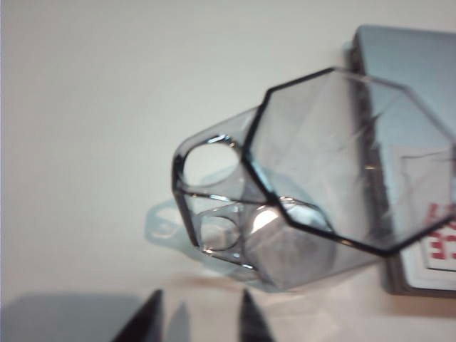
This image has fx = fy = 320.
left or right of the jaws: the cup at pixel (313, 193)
Right.

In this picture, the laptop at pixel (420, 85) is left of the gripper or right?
Right.

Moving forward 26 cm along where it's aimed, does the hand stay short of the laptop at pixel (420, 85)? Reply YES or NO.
NO.

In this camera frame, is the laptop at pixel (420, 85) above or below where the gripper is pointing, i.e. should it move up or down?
Up.

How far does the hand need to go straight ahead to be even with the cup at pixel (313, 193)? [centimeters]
12.5 cm.

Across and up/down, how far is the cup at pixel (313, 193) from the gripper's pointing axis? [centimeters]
6.3 cm to the right / 4.2 cm down.

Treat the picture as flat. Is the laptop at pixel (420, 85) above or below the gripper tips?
Above.

